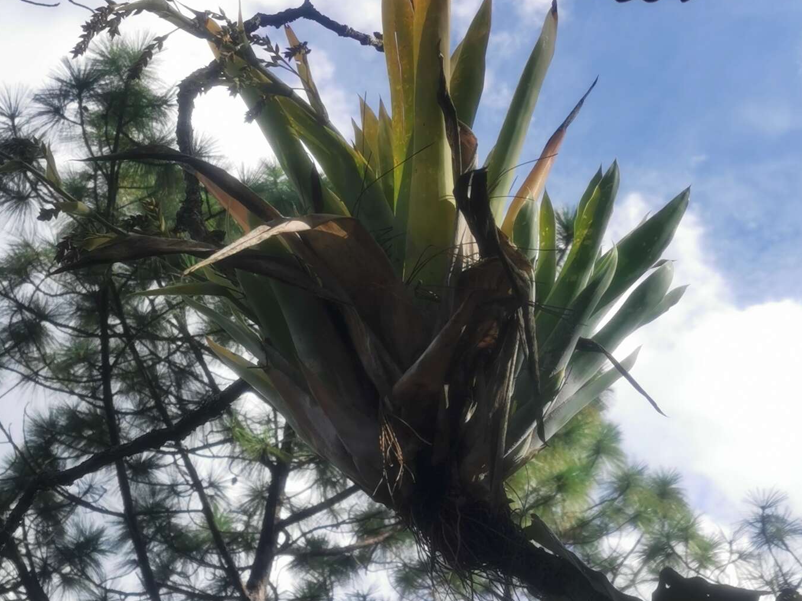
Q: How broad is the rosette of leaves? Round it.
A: Somewhere near 2 feet.
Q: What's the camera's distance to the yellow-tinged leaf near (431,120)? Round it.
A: I'd say 4 feet.
